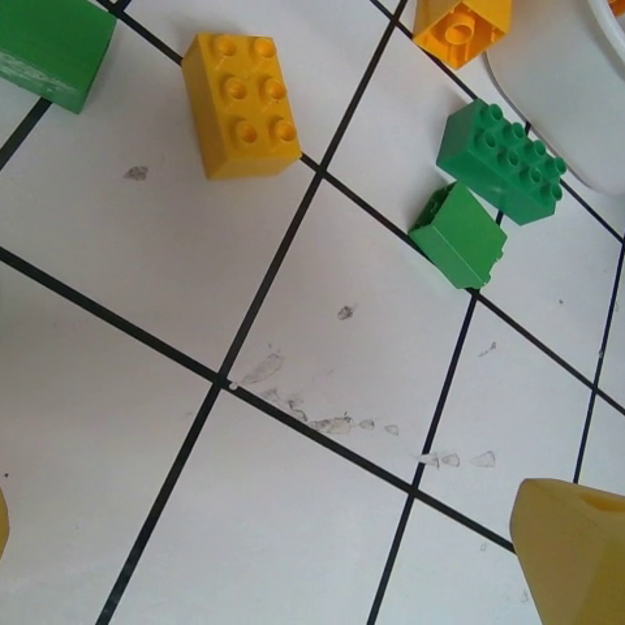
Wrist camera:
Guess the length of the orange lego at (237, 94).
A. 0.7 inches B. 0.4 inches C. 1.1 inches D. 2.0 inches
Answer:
D
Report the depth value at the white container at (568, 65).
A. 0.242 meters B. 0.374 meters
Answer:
A
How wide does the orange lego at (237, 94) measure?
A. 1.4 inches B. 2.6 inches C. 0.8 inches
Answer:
A
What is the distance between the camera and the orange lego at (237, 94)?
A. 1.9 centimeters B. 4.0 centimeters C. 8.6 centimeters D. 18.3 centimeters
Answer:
D
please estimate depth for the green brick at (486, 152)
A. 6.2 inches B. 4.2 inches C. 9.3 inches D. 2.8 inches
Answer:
C
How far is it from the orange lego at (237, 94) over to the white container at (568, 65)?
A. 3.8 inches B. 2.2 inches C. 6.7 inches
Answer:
C
